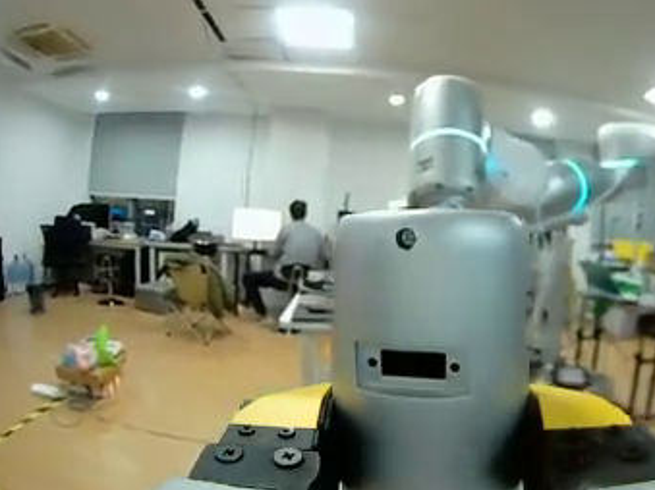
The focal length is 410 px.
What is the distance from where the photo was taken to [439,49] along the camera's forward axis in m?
3.144

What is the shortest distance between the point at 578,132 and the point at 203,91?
4.677 m

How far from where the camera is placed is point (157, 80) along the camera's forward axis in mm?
4125

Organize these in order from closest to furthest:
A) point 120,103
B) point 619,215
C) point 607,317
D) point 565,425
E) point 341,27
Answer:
point 565,425 → point 341,27 → point 607,317 → point 619,215 → point 120,103

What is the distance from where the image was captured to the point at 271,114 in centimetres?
494.9

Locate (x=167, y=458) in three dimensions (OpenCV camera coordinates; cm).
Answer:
(-82.1, 99.0, 165.3)

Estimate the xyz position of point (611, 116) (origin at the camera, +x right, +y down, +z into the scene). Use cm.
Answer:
(316.6, -146.9, 366.7)

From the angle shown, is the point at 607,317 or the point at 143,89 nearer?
the point at 607,317

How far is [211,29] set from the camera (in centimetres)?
303.3

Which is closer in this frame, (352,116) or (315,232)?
(315,232)

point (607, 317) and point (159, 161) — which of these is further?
point (159, 161)

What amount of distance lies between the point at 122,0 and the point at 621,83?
445.5cm

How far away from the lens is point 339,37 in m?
3.081

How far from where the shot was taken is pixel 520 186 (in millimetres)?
494

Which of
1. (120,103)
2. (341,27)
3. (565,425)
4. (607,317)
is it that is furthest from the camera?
(120,103)

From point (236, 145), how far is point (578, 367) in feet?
14.463

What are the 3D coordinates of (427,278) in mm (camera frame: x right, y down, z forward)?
(19, 7, 77)

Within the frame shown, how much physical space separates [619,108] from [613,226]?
1.502 metres

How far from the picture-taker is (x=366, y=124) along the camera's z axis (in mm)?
4997

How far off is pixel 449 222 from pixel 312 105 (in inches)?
198.53

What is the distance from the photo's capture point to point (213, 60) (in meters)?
3.708

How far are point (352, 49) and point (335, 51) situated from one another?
189 mm

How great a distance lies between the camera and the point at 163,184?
495.6cm
